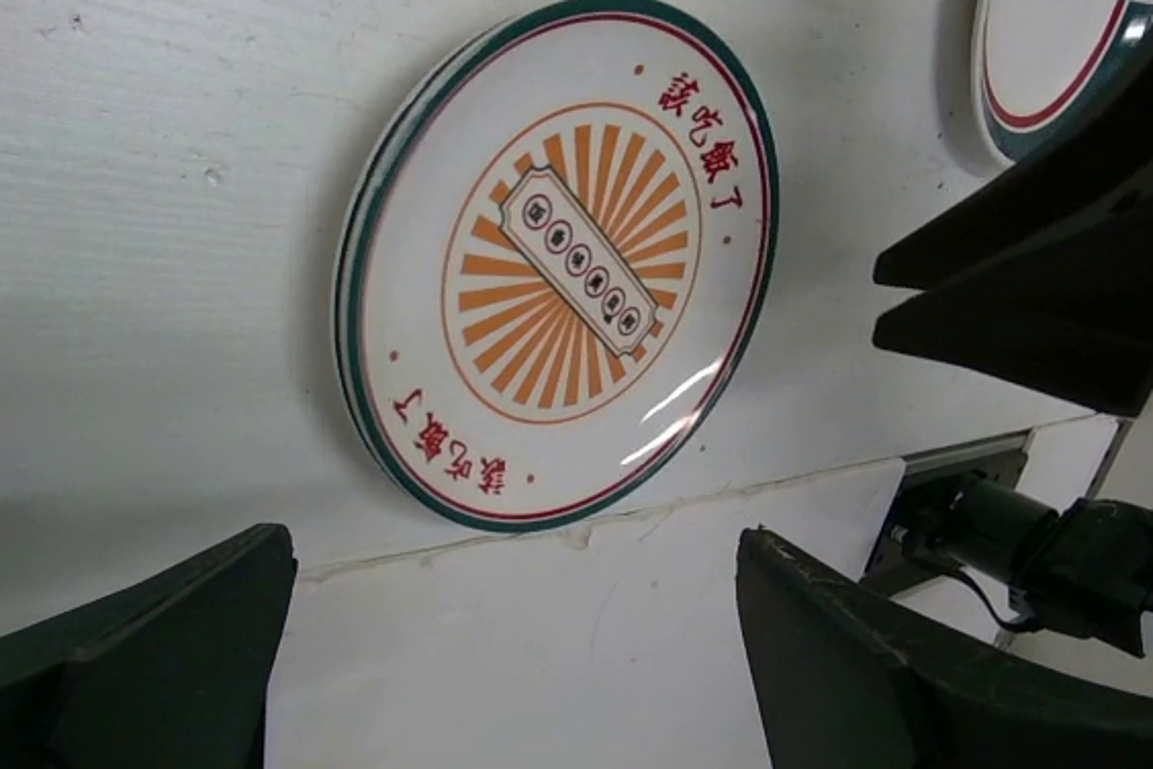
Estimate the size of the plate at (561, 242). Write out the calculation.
Physical size ≈ 17.8 cm
Edges: (431, 508), (680, 11)
Size in pixels = √((680 - 431)² + (508 - 11)²) = 556 px
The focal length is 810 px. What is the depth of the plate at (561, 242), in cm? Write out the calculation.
Depth = focal length · physical size / size in pixels = 810 · 17.8 / 556 = 25.9 cm
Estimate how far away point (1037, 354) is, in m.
0.249
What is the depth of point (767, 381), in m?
0.393
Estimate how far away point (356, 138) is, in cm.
22.5
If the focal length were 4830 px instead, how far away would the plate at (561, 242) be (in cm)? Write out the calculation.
Depth = focal length · physical size / size in pixels = 4830 · 17.8 / 556 = 154.6 cm
